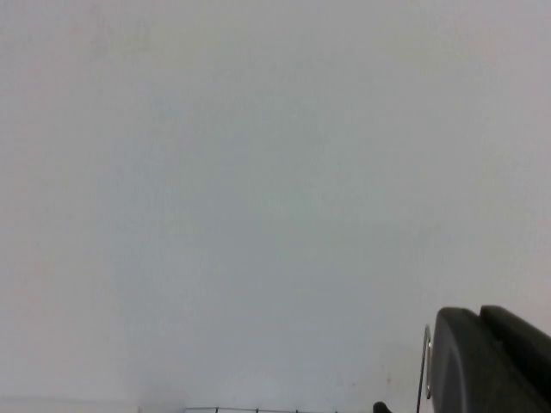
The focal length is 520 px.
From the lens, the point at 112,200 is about 0.550 m away.
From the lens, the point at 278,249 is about 0.573 m away.
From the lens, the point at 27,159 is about 0.534 m away.
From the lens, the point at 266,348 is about 0.606 m away.
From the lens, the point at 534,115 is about 0.546 m away.
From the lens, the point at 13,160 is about 0.534 m away.
